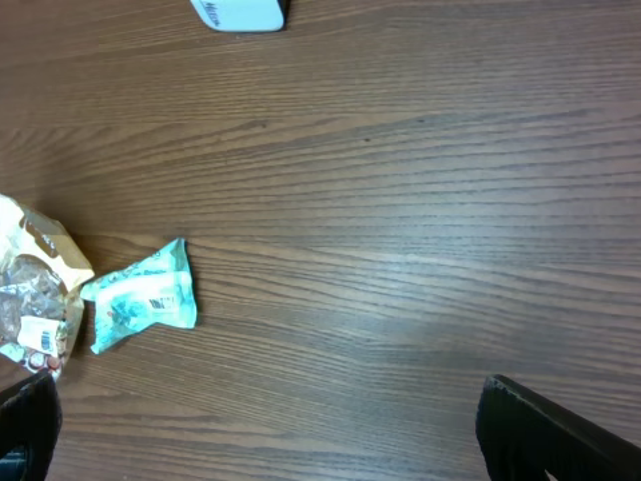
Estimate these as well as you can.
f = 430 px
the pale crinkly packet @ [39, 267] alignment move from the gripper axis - Left: 0.234 m / down: 0.140 m
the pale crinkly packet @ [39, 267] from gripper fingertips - 0.418 m
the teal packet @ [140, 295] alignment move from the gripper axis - Left: 0.120 m / down: 0.148 m
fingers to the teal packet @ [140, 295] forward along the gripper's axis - 0.277 m
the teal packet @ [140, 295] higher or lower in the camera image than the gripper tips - Higher
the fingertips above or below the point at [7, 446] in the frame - Above
